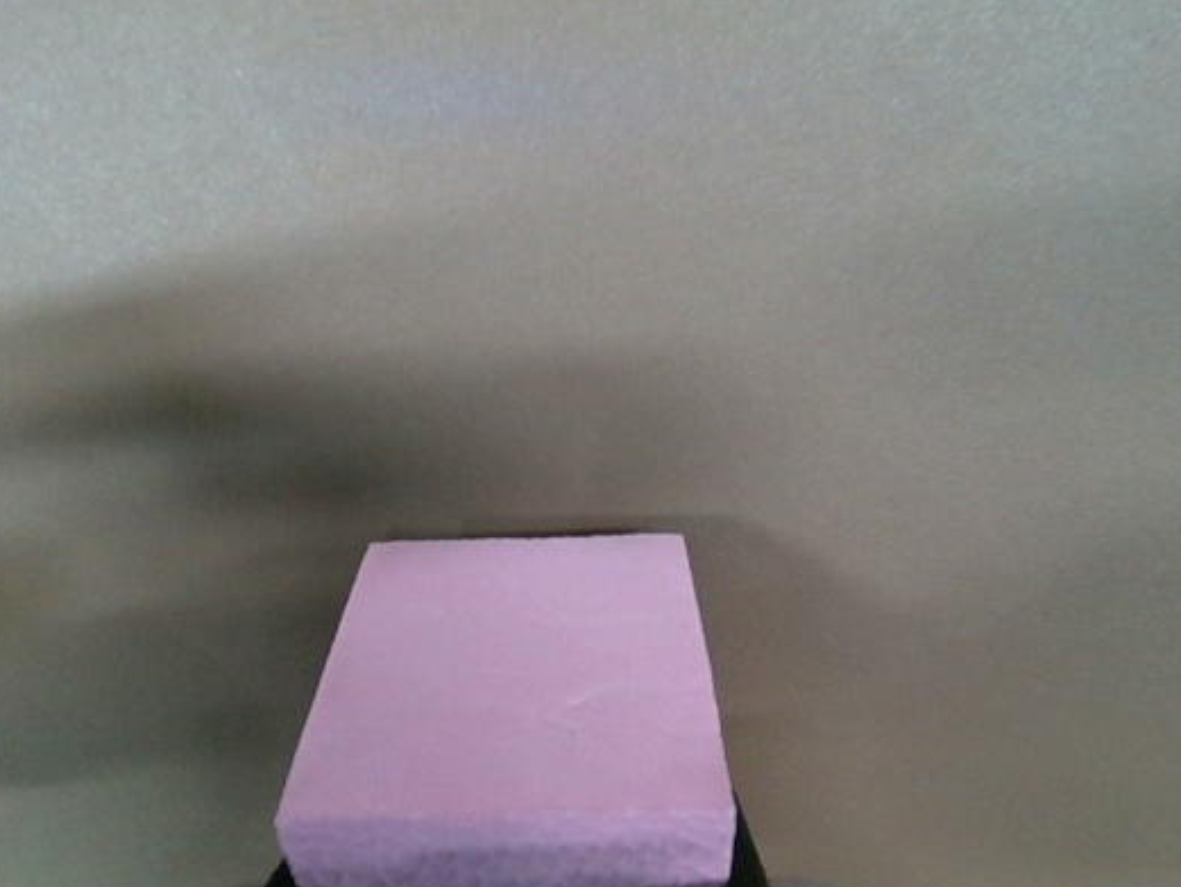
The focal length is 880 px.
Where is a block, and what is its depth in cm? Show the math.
Location: (506, 813)
Opposite edges: (284, 790), (731, 790)
Apparent size = 731 − 284 = 447 px
Actual size ≈ 5.8 cm
Depth = focal length × actual size / apparent size = 880 × 5.8 / 447 = 11.4 cm
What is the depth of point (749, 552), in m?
0.17
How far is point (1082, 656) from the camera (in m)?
0.17
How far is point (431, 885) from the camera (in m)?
0.12
